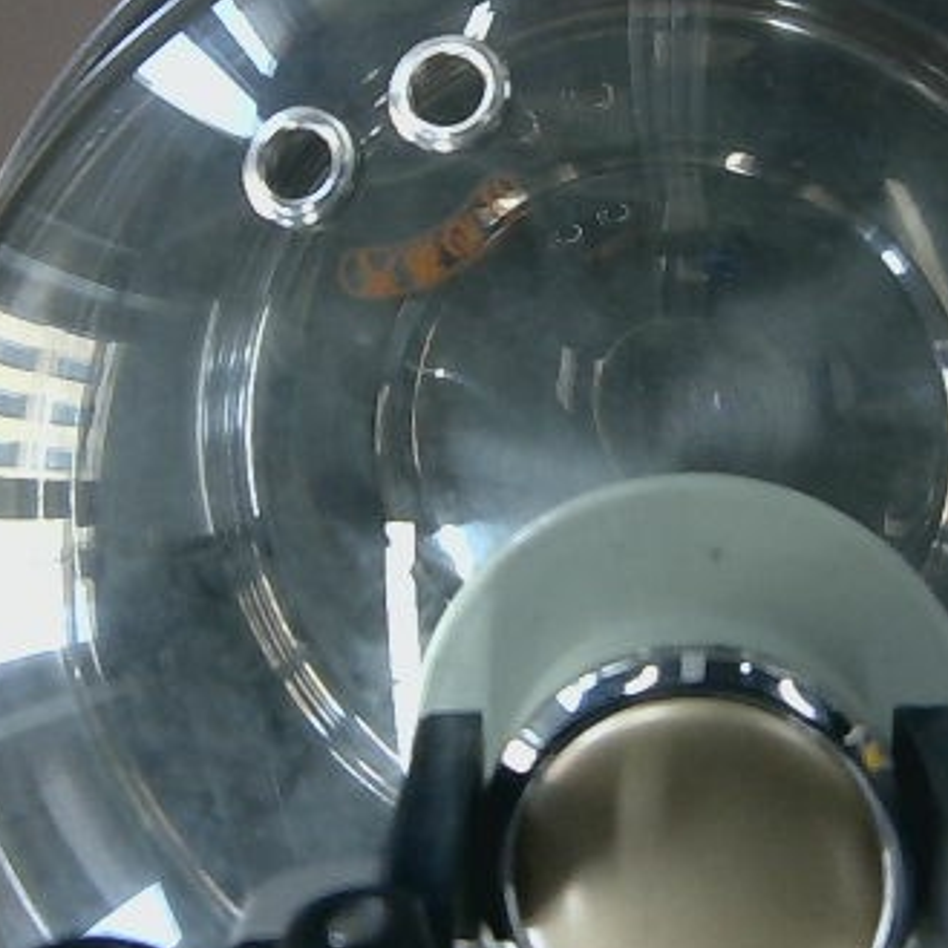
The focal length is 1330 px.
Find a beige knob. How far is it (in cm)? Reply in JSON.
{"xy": [698, 842], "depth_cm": 13.2}
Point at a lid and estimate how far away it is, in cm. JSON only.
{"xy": [436, 234], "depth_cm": 23.5}
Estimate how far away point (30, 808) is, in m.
0.205
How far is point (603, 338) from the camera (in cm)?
24.2
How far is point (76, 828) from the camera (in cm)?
20.9
